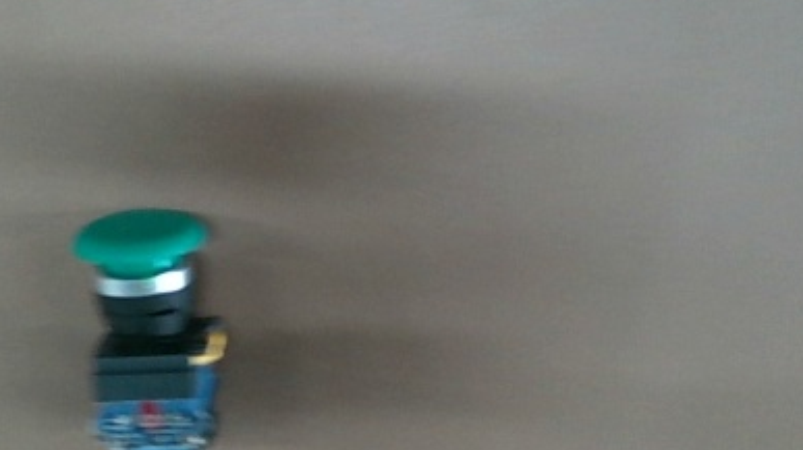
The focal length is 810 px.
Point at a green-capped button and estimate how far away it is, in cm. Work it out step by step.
Location: (129, 243)
Opposite edges: (73, 244), (202, 244)
Span in the image = 202 - 73 = 129 px
Real span ≈ 3.8 cm
Depth = focal length · real span / span in the image = 810 · 3.8 / 129 = 23.9 cm
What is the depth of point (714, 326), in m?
0.28
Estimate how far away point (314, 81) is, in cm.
25.1
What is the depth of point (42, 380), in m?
0.28
